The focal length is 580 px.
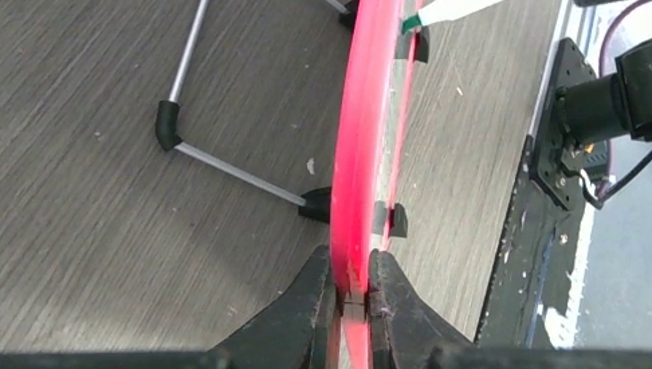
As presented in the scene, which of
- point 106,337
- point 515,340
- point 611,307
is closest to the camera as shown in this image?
point 106,337

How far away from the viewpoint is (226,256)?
32.1 centimetres

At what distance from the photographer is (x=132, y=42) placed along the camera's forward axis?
1.016 ft

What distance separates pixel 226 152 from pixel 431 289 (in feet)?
0.613

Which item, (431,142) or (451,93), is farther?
(451,93)

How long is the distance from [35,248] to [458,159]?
32.1 cm

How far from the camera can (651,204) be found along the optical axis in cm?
71.6

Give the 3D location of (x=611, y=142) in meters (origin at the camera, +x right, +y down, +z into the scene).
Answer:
(0.335, -0.049, 0.659)

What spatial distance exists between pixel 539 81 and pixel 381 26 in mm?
532

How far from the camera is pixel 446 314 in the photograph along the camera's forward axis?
1.399 feet

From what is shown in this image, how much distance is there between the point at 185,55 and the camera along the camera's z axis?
0.325 meters

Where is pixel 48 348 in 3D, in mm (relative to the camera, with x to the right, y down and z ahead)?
(-120, 71, 258)

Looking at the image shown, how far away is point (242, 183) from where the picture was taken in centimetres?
33.6

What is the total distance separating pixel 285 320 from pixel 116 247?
212 mm

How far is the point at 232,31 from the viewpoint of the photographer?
35.1 cm

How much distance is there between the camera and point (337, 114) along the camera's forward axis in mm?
393

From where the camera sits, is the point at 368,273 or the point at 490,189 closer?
the point at 368,273

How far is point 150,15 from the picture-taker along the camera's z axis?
31.9cm

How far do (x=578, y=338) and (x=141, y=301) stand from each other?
0.428 meters

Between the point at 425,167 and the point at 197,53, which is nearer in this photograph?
the point at 197,53

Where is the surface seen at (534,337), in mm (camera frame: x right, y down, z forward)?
(181, 132, 489)

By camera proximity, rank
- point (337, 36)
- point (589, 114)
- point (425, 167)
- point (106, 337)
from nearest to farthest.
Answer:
1. point (106, 337)
2. point (337, 36)
3. point (425, 167)
4. point (589, 114)

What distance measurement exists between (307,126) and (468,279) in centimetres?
18.4
